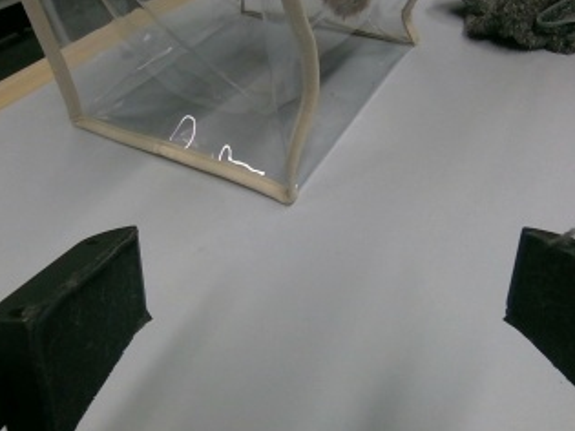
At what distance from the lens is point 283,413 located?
0.177 meters

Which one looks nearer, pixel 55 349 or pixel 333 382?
pixel 55 349

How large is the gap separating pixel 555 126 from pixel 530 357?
197 mm

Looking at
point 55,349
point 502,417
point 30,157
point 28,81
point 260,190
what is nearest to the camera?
point 55,349

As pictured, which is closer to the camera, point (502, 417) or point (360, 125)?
point (502, 417)

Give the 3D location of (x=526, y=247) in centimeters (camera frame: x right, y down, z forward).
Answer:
(5.2, 0.7, 8.6)

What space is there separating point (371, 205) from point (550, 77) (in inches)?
8.97

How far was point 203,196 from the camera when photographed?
26.9cm

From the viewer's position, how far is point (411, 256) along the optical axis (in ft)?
0.751

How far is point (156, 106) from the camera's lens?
0.339 m

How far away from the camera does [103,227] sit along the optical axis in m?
0.254

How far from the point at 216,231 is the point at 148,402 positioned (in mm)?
103

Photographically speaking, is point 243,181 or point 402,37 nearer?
point 243,181

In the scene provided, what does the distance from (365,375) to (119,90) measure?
12.48 inches

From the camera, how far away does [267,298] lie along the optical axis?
21.5 centimetres

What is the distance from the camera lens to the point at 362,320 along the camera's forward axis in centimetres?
20.4

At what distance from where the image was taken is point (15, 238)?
0.252m

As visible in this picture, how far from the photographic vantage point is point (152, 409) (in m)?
0.180

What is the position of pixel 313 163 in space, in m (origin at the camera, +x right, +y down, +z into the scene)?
(0.018, -0.037, 0.285)

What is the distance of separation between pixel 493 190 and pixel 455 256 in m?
0.065

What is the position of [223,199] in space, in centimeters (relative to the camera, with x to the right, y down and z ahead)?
(-4.3, -1.0, 26.6)

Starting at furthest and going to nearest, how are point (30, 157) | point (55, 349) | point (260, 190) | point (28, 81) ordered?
point (28, 81), point (30, 157), point (260, 190), point (55, 349)

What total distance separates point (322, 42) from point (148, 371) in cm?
34.1
